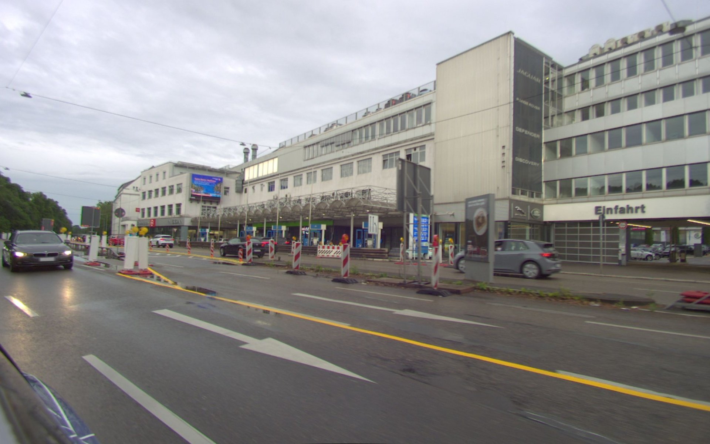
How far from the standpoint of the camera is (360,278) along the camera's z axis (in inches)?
492

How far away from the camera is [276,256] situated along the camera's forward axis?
20038 millimetres

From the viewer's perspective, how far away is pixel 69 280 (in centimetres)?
1046

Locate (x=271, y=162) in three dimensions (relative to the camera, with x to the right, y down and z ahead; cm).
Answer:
(-1399, -1022, 6651)

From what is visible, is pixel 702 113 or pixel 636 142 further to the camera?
pixel 636 142

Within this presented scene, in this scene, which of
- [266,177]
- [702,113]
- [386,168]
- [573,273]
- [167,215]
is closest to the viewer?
[573,273]

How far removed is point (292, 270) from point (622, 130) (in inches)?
1137

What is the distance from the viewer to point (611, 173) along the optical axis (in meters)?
31.6

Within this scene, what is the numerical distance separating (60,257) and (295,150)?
154 ft

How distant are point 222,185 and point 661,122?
6771cm

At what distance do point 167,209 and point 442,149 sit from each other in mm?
61957

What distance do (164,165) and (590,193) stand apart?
76474mm

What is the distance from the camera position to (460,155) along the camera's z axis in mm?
34302

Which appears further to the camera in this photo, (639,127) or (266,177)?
(266,177)

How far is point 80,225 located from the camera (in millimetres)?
29129

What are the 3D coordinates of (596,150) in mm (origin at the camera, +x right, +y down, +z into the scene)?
(20365, -5640, 30467)

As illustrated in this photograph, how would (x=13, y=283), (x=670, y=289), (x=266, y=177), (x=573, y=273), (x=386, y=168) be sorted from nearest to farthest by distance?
(x=13, y=283) < (x=670, y=289) < (x=573, y=273) < (x=386, y=168) < (x=266, y=177)

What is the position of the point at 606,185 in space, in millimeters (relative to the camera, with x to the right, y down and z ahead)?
(20674, -2708, 29673)

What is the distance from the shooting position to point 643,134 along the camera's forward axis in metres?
30.8

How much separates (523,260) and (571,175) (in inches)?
863

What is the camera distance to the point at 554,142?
113 feet

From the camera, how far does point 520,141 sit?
32001mm

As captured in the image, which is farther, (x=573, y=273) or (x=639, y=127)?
(x=639, y=127)
